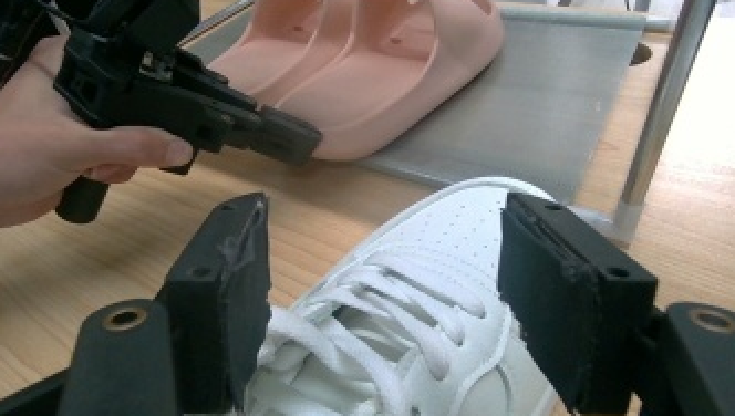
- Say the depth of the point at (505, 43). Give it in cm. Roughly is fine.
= 43
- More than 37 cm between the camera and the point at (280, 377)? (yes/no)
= no
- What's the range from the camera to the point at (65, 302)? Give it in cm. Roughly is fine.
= 28
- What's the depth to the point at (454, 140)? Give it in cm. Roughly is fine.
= 34
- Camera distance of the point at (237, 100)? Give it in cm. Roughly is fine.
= 27
